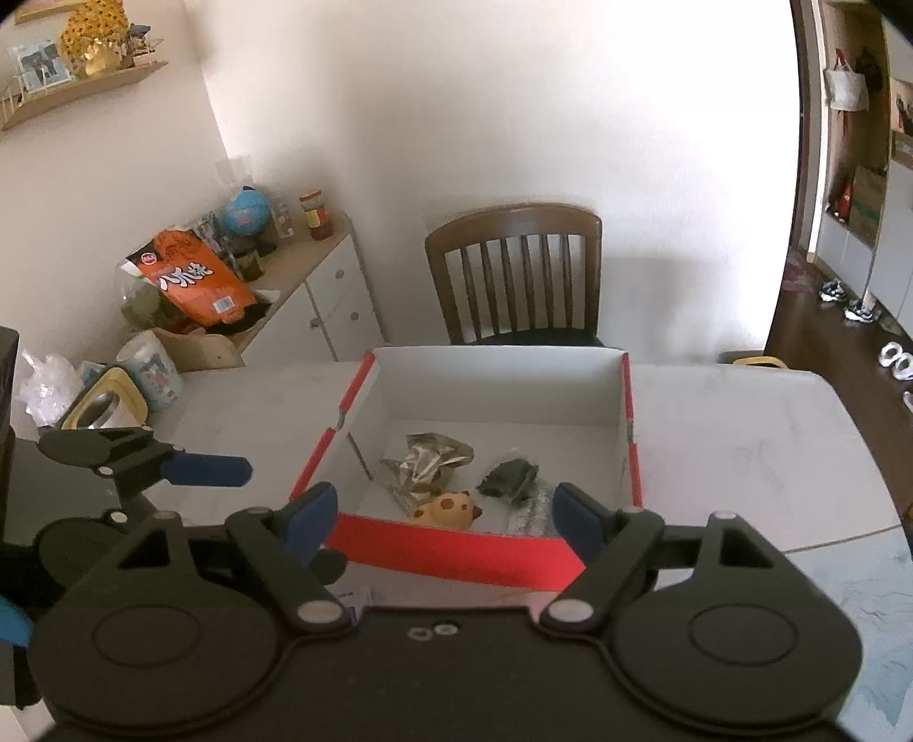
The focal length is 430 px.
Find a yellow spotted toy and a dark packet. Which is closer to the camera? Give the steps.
Yellow spotted toy: pixel (447, 508), depth: about 37.2 cm
Dark packet: pixel (507, 474), depth: about 41.0 cm
Comparison: 37.2 < 41.0
Closer to the camera: yellow spotted toy
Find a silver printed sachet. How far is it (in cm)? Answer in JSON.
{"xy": [533, 514], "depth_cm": 38.4}
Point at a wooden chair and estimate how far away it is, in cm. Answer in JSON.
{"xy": [517, 274], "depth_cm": 111.7}
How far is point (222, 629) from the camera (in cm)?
4.8
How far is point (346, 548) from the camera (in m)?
0.37
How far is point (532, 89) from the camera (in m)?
0.82
